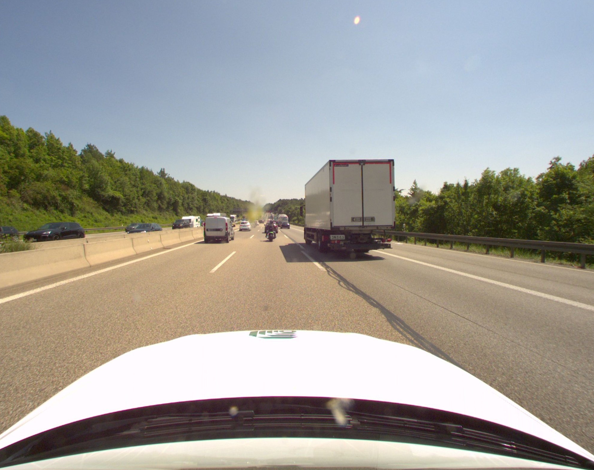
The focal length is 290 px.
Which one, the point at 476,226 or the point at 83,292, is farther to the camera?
the point at 476,226

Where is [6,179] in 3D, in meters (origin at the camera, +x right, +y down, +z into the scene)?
(-38.23, -7.11, 34.18)

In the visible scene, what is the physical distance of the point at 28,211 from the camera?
122 feet

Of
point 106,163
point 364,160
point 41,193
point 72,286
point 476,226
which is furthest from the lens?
point 106,163

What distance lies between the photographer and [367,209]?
37.0ft

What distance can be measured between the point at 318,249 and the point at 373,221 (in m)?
4.85

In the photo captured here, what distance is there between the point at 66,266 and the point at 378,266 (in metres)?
9.77

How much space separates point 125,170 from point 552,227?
80711mm

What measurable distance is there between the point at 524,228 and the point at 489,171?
187 inches

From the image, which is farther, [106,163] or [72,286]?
[106,163]

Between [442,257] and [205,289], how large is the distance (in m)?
9.90

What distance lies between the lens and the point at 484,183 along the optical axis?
22.9 meters

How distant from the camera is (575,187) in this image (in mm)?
21052

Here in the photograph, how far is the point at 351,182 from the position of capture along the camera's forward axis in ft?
36.8

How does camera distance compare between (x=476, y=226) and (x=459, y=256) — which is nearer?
(x=459, y=256)

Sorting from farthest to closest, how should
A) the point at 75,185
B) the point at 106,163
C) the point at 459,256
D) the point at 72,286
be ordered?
the point at 106,163 → the point at 75,185 → the point at 459,256 → the point at 72,286

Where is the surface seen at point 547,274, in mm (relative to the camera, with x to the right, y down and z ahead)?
(6584, 1013, 8444)

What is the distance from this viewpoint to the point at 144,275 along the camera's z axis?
8.03 meters

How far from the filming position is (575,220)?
1921cm

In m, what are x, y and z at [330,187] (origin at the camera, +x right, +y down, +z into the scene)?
(1.27, -1.87, 11.61)

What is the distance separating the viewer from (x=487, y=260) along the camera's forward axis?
11.3 m

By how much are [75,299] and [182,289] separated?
2.05 metres

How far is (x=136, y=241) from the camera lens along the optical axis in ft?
43.5
